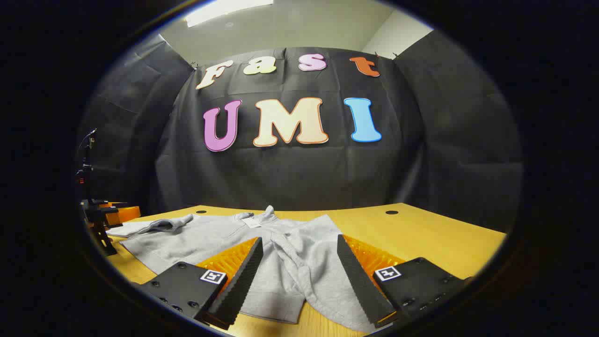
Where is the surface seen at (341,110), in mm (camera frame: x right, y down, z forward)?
(211, -364, 695)

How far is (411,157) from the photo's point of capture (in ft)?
2.081

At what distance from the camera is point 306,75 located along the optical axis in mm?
723

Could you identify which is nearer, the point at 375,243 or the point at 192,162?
the point at 375,243

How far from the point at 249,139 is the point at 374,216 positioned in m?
0.691

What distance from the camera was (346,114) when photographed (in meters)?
0.691

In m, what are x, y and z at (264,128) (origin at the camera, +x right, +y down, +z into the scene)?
(-0.183, -0.253, 0.719)

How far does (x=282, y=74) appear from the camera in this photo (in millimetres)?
724

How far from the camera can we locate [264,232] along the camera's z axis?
1.255 feet

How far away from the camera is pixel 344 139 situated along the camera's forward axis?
0.689m

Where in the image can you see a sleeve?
[313,267]

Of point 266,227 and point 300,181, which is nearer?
point 266,227

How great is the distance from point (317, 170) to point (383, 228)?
0.425 m

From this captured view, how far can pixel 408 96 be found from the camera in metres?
0.630

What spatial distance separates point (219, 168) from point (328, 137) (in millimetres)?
599

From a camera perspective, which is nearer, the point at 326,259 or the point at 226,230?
the point at 326,259

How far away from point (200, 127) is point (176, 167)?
1.208 feet

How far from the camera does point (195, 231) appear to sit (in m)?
0.323
